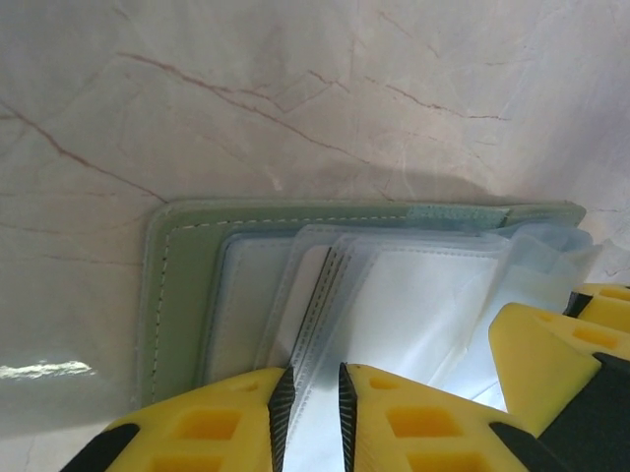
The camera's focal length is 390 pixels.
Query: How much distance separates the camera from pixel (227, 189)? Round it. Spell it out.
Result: three inches
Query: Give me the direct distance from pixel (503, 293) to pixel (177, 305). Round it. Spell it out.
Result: four inches
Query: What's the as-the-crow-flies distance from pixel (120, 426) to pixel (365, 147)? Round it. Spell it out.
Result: three inches
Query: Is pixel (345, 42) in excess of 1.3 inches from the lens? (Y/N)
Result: Y
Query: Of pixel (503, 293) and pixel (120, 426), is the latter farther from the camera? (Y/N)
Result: N
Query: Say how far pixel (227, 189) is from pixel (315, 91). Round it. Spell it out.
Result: one inch
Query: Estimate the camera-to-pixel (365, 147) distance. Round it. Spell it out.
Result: three inches
